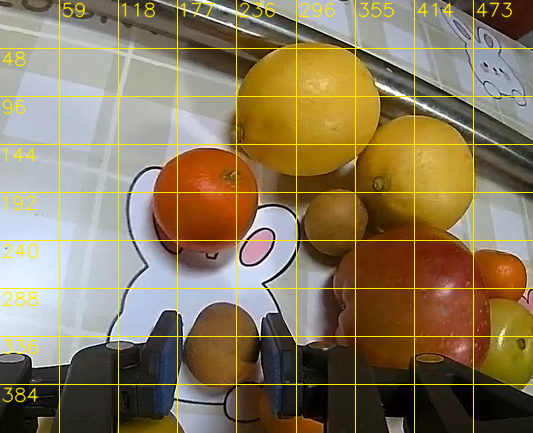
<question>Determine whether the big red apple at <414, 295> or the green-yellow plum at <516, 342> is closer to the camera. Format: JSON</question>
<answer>{"value": "big red apple"}</answer>
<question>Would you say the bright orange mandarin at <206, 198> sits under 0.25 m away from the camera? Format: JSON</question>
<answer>{"value": true}</answer>
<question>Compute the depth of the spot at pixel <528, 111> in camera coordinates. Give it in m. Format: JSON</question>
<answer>{"value_m": 0.363}</answer>
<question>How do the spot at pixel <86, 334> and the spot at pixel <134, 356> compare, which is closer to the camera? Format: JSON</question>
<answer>{"value": "spot at pixel <134, 356>"}</answer>
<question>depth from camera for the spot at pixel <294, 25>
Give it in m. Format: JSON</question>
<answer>{"value_m": 0.223}</answer>
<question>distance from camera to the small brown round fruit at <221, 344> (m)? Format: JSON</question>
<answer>{"value_m": 0.156}</answer>
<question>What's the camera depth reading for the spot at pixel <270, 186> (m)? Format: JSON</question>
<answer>{"value_m": 0.215}</answer>
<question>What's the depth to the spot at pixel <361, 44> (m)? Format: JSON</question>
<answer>{"value_m": 0.289}</answer>
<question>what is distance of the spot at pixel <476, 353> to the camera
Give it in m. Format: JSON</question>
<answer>{"value_m": 0.166}</answer>
